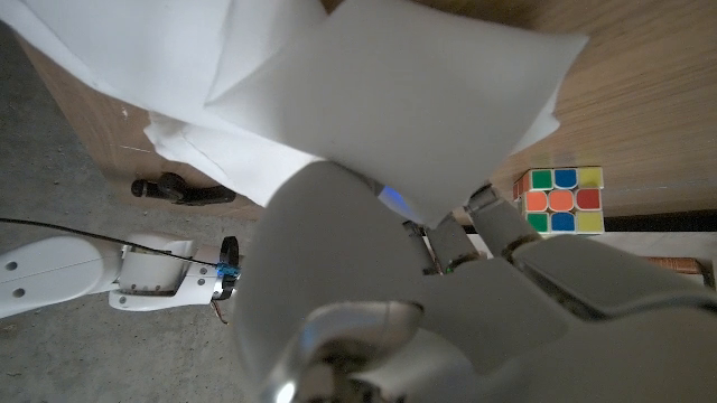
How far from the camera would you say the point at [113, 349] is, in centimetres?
About 59.0 cm
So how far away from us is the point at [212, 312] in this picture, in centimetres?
About 72.7 cm
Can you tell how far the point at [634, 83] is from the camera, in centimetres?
About 10.4 cm
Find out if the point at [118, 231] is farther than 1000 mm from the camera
No
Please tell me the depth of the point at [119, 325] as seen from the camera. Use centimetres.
About 60.0 cm
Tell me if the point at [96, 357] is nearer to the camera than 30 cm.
No
